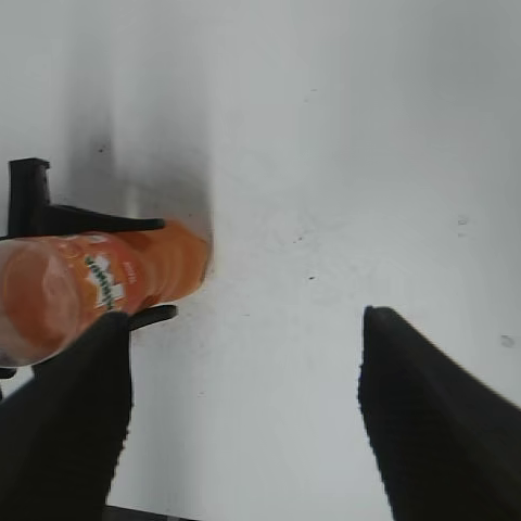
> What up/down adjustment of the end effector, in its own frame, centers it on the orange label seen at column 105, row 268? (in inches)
The gripper should go 2.0 inches down.
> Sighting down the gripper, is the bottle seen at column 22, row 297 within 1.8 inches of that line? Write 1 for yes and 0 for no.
0
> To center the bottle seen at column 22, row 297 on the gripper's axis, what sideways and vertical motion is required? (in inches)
The gripper should go 3.7 inches to the left and 1.7 inches down.
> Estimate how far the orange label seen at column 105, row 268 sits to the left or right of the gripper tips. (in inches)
About 2.7 inches to the left.
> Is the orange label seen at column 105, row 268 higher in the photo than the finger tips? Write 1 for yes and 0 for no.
1.
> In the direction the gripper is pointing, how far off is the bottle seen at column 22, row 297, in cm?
Estimated 9.9 centimeters.
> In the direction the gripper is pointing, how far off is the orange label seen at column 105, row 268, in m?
About 0.140 meters.
